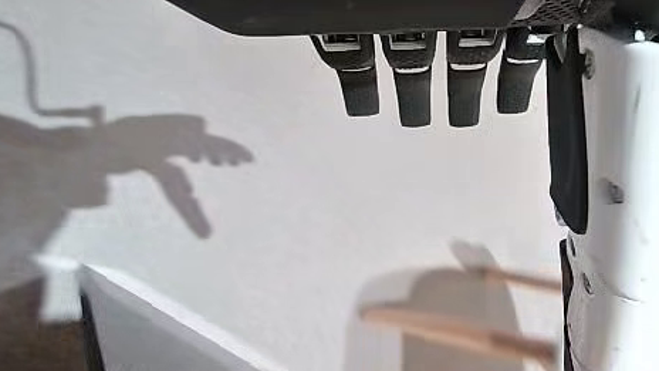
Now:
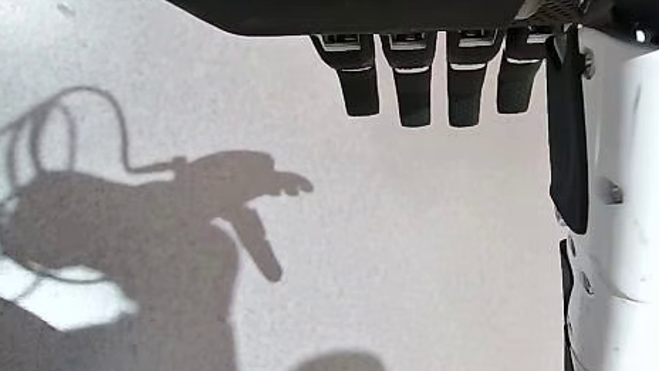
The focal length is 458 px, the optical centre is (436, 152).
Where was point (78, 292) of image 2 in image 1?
out of view
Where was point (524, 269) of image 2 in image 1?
[368, 127]
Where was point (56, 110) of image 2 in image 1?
out of view
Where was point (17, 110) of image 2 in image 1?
out of view
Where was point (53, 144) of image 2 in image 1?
out of view
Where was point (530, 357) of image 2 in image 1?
[375, 206]
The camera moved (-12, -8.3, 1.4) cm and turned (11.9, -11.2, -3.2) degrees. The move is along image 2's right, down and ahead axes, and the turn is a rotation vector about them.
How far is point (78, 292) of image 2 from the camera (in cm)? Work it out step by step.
Match in image 1: out of view, so can't triangulate
Depth ~ 43.6 cm
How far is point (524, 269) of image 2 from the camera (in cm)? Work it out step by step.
Match in image 1: (368, 127)
Lens distortion: small
With the camera's turn undone = (368, 127) rotated by (-11.9, 11.2, 3.2) degrees = (457, 221)
Disparity in x = 457 - 524 = -67 px
Pixels from centre = 457 - 436 = 21 px
Depth = (focal length * move right - pixels from centre * move ahead) / disparity = (458 * (-12) - 21 * 1.4) / (-67) = (-5496 - 29.4) / (-67) = -5525.4 / (-67) = 82.5 cm
